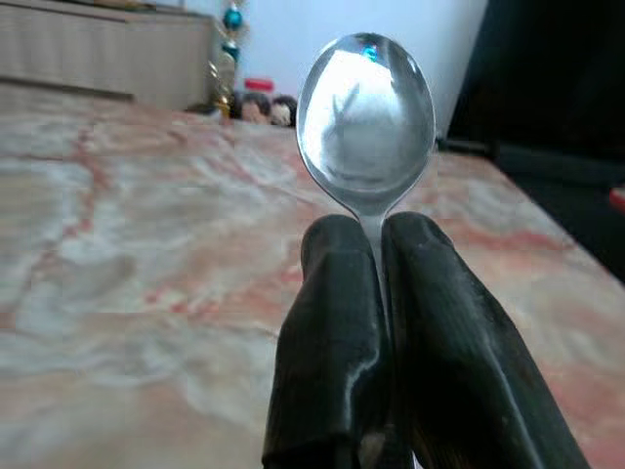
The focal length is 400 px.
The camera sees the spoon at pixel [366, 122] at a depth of 12 cm.
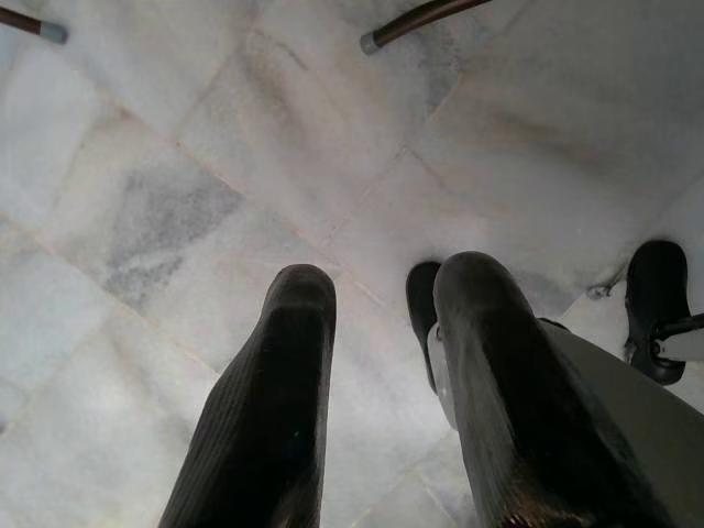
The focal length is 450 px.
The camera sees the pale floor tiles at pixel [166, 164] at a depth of 66 cm.
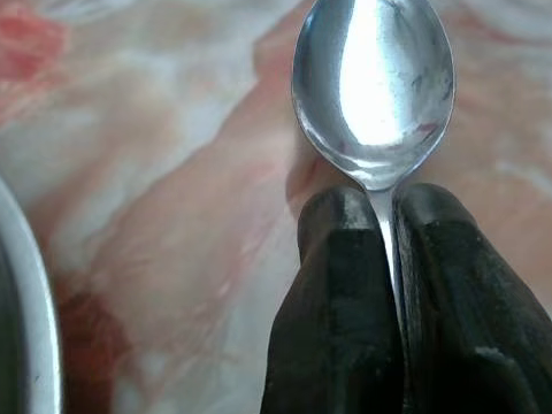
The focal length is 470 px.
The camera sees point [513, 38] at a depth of 17 cm.
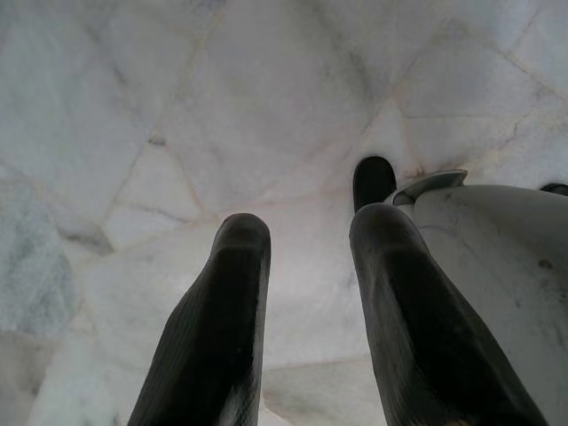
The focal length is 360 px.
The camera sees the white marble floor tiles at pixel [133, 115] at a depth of 63 cm.
